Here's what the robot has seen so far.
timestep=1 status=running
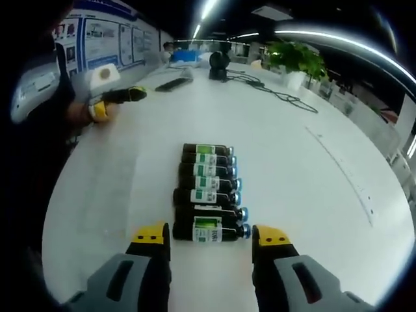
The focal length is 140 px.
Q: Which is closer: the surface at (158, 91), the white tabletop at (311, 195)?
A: The white tabletop at (311, 195).
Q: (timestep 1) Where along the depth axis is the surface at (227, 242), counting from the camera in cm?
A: 11.4 cm.
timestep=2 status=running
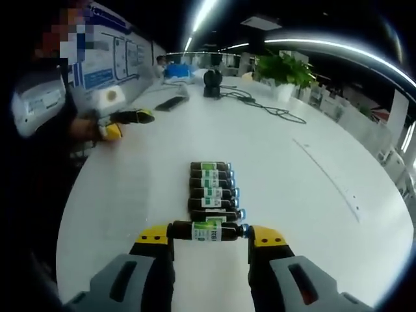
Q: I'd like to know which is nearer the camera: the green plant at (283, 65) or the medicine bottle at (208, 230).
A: The medicine bottle.
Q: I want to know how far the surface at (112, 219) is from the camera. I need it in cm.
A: 14.9 cm.
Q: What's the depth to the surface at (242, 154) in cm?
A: 28.4 cm.
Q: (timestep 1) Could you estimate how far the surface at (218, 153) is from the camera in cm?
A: 17.8 cm.
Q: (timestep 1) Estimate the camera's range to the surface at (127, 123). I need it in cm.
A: 25.5 cm.
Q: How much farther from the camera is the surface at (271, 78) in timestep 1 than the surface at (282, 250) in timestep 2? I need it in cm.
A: 72.3 cm.
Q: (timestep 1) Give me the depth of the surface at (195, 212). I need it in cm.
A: 12.0 cm.
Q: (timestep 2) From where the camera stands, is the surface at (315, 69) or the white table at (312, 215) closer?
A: The white table at (312, 215).
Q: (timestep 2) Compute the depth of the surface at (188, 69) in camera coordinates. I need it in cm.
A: 129.5 cm.
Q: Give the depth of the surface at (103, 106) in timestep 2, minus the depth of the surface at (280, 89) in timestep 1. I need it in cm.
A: -32.8 cm.
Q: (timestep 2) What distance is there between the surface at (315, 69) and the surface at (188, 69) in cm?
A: 488.8 cm.
